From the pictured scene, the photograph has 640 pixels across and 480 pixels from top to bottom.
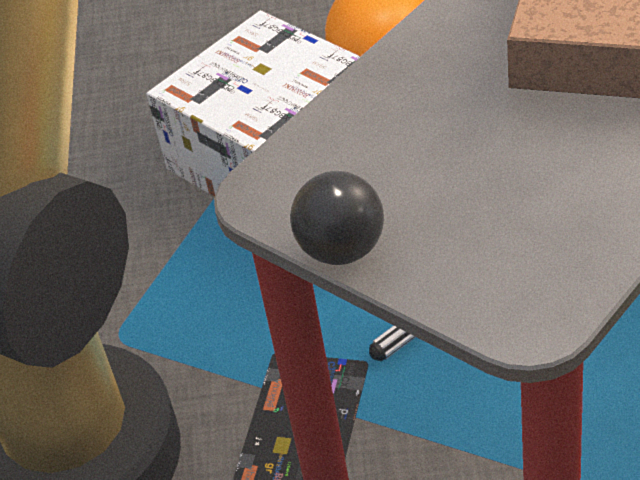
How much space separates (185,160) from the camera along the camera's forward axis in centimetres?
83.6

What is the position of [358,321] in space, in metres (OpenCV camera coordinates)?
(0.021, 0.045, 0.753)

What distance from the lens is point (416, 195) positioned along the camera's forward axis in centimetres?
47.0

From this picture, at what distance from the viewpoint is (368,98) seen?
510mm

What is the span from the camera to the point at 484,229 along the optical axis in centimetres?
45.5

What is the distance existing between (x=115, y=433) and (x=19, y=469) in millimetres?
49

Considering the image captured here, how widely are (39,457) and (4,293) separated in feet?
0.458

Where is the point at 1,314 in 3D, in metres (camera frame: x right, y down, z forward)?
(-0.128, 0.030, 0.546)

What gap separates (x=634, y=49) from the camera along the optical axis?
0.476 meters

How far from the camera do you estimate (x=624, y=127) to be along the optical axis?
18.96 inches

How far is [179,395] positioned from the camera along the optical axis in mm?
732

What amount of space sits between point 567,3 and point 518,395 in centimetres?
26.6

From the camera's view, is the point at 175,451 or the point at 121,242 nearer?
the point at 121,242

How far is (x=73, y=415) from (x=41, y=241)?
0.120m

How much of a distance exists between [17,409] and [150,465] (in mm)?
75

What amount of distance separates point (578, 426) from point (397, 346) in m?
0.276

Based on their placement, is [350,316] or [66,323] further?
[350,316]

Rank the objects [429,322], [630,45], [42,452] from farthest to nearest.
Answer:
[42,452] → [630,45] → [429,322]

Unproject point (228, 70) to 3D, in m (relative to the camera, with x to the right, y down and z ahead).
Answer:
(-0.055, -0.103, 0.823)

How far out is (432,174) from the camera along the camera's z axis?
47.7cm

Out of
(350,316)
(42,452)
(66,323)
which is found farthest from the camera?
(350,316)

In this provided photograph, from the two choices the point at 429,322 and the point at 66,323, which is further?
the point at 66,323

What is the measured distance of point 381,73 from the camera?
52.0 cm
